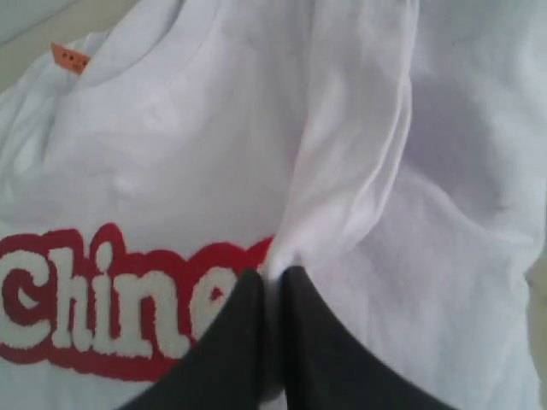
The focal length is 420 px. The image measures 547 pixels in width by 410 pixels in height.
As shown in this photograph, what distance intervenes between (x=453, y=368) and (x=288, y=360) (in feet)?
0.288

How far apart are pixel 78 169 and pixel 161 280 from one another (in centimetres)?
8.4

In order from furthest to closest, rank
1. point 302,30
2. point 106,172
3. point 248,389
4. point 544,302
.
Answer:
point 106,172 > point 302,30 > point 544,302 > point 248,389

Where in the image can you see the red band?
[110,365]

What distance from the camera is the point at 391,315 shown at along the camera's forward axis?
6.39 inches

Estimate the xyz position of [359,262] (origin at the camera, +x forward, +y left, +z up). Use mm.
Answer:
(170, -35, -30)

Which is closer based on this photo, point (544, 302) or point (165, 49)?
point (544, 302)

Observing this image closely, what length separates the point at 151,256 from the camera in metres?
0.232

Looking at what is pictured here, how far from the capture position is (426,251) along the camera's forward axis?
0.163 metres

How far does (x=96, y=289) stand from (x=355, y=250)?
0.543 ft

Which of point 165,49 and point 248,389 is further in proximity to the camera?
point 165,49

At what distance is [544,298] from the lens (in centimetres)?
14.3

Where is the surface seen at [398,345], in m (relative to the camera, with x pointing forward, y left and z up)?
(0.159, -0.048, -0.059)

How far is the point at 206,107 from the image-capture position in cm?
23.0

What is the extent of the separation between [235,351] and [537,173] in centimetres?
12.8

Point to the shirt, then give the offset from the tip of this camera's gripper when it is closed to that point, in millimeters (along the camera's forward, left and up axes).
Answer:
[351, 179], offset (32, -27, 36)

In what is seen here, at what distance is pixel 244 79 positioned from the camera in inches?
8.69

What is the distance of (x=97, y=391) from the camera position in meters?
0.247

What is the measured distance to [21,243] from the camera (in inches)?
11.57
